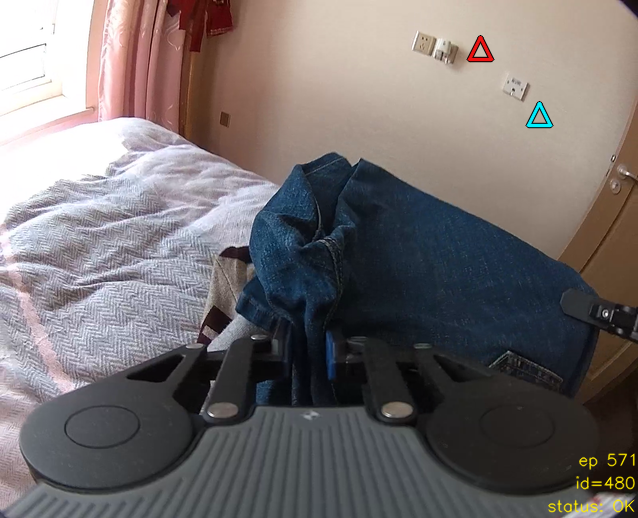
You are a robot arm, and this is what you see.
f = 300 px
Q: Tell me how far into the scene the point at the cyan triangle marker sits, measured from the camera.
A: 83 centimetres.
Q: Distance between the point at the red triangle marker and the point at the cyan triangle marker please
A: 36 centimetres.
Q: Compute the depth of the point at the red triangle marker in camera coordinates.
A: 84 centimetres.
